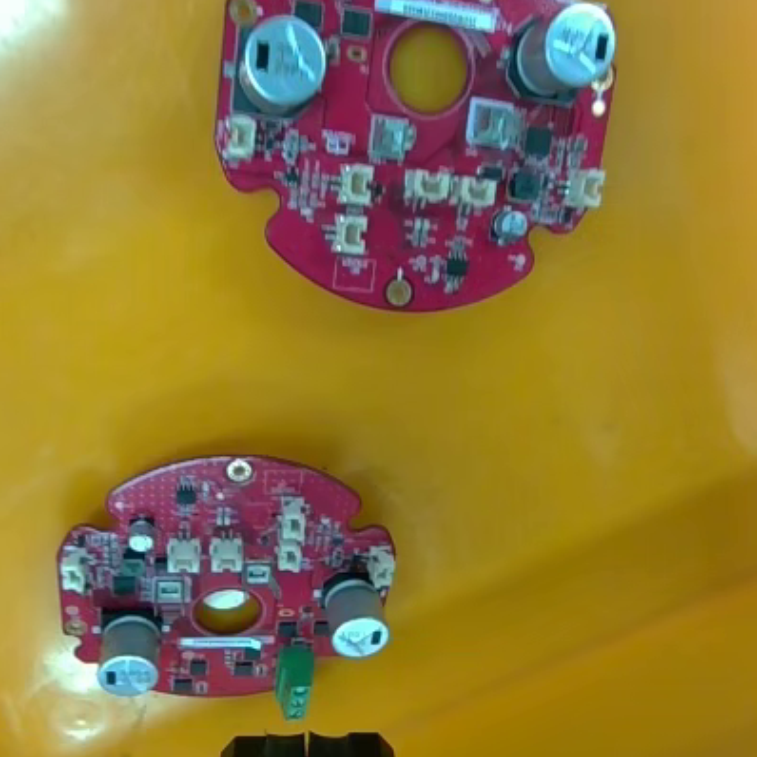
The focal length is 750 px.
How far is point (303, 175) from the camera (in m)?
0.166
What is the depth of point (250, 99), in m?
0.158
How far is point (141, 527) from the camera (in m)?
0.196
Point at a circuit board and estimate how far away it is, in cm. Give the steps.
Location: (366, 193)
Opposite edges: (220, 74), (606, 115)
Apparent size = sqrt((606 - 220)**2 + (115 - 74)**2) = 388 px
Actual size ~ 9.0 cm
Depth = focal length * actual size / apparent size = 750 * 9.0 / 388 = 17.4 cm
